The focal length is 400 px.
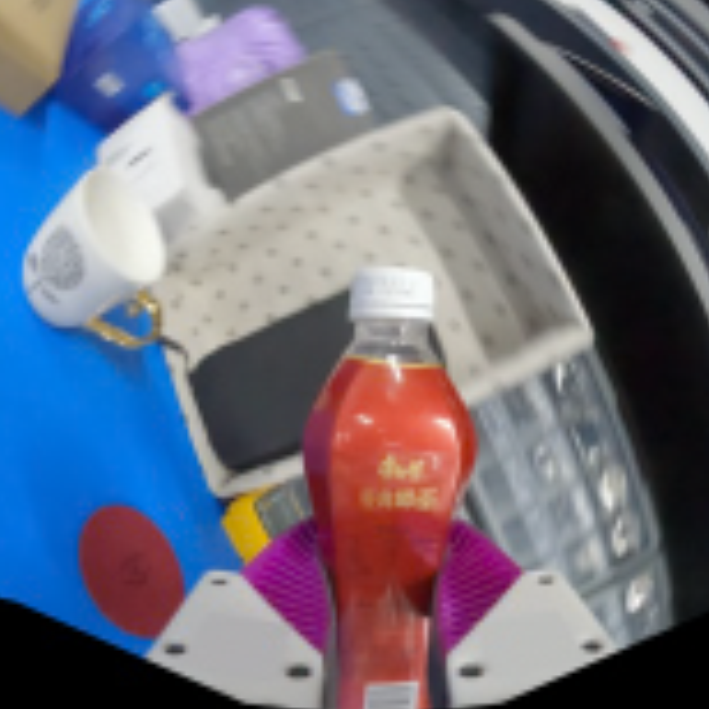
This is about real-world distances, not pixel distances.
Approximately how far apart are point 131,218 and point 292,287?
7.86 inches

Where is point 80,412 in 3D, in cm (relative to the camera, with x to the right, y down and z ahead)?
(-18.4, 3.8, 22.0)

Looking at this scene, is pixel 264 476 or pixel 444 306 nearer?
pixel 264 476

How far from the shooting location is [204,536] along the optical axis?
0.289 metres

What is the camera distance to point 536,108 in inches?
13.41

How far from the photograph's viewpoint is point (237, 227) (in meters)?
0.375

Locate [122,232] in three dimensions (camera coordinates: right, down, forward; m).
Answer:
(-0.167, -0.086, 0.242)

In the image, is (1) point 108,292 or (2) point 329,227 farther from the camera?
(2) point 329,227

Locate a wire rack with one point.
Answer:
(568, 467)

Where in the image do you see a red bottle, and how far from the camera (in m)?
(384, 508), 0.101 m

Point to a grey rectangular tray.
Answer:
[412,232]

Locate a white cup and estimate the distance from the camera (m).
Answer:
[89, 269], 0.187 m

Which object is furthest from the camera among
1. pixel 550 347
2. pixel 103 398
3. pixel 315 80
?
pixel 315 80

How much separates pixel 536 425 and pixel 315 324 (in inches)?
9.41

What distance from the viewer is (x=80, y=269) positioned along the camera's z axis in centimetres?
18.6

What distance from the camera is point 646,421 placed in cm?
40.5

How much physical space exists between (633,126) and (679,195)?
0.137 metres

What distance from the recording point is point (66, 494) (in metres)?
0.177

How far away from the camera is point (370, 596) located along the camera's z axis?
0.106m

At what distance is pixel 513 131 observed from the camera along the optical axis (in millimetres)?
435

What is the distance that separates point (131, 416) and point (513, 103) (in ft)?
1.691

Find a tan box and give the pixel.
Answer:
(11, 16)
